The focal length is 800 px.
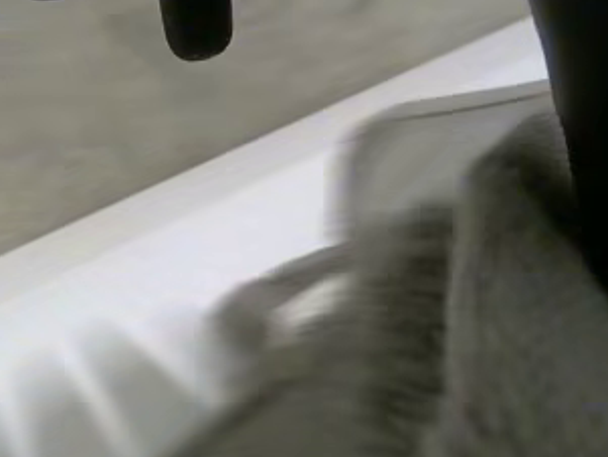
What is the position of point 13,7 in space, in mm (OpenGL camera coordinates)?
(-195, 149, -513)

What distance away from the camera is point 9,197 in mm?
524

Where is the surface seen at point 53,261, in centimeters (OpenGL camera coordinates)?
(-15.0, -2.0, -46.1)

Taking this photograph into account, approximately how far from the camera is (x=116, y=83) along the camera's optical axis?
550 mm

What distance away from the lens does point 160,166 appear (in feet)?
1.873

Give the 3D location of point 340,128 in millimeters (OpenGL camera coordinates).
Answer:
(23, 66, -538)

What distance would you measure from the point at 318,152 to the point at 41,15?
0.696 feet

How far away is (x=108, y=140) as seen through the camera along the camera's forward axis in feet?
1.811

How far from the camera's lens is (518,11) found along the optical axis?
27.55 inches

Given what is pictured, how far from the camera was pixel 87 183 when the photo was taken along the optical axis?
54.8 centimetres

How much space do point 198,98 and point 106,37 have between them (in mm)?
80

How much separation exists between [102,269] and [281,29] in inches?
10.66

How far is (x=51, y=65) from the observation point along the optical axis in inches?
20.83

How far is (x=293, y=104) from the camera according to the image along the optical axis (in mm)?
614

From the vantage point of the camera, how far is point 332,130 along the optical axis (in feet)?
1.788
